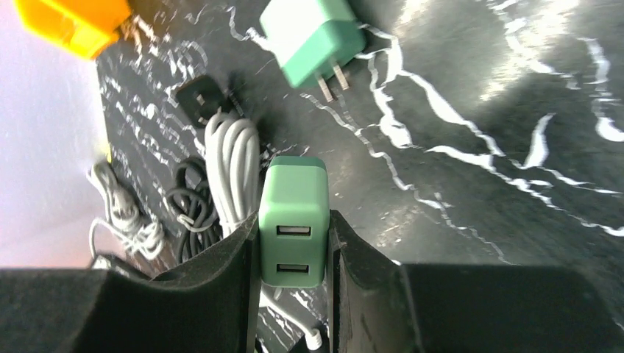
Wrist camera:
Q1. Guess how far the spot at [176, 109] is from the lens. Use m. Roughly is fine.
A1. Depth: 0.34 m.

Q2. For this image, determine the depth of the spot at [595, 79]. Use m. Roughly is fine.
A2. The spot at [595, 79] sits about 0.11 m away.

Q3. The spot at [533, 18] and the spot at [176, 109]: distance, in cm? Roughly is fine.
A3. My estimate is 32 cm.

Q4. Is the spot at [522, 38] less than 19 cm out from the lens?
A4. Yes

